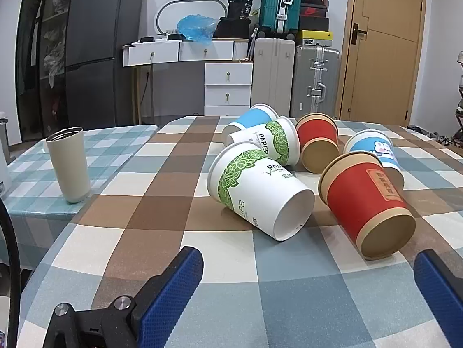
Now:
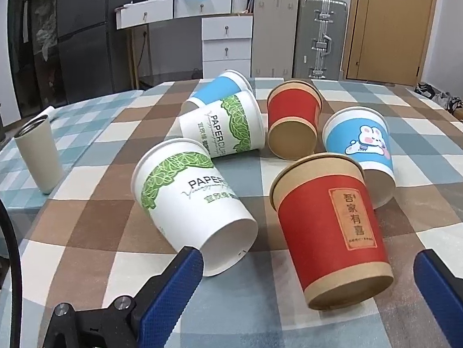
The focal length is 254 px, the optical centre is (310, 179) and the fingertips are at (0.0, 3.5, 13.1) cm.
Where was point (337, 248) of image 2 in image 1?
[378, 200]
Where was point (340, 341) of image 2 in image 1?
[383, 279]
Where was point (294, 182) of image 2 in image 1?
[339, 170]
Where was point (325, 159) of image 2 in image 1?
[359, 154]
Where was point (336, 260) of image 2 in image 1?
[378, 207]
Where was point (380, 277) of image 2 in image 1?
[408, 218]
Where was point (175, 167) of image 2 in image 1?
[253, 157]
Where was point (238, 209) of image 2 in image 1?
[304, 185]
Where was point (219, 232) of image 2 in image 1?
[292, 200]
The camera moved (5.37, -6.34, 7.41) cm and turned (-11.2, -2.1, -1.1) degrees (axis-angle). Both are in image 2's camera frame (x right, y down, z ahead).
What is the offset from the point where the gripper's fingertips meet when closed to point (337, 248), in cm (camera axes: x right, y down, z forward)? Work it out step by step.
Same point in image 1: (378, 200)
Lens distortion: small
Without the rotation = (378, 200) rotated by (11.2, 2.1, 1.1) degrees = (388, 152)
Disparity in y = 152 - 248 = -96 px
Pixels from centre = 152 - 179 = -27 px
Depth = (focal length * move down - pixels from centre * move ahead) / disparity = (254 * (-6.34) - (-27) * 7.41) / (-96) = (-1610.36 - (-200.07)) / (-96) = -1410.29 / (-96) = 14.7 cm
Right of the camera ≈ 1.7 cm
Down from the camera ≈ 4.1 cm
From the fingertips = (right, down, depth) - fingertips = (1.7, 4.1, 14.7) - (0.0, 3.5, 13.1) = (1.7, 0.6, 1.6) cm
Between the fingers? maybe
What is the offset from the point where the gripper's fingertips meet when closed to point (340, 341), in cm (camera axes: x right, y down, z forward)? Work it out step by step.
Same point in image 1: (383, 279)
Lens distortion: too large to triangulate
Depth by eye ≈ 15.0 cm
Right of the camera ≈ 2.1 cm
Down from the camera ≈ 11.2 cm
From the fingertips = (right, down, depth) - fingertips = (2.1, 11.2, 15.0) - (0.0, 3.5, 13.1) = (2.1, 7.7, 1.9) cm
Between the fingers? no
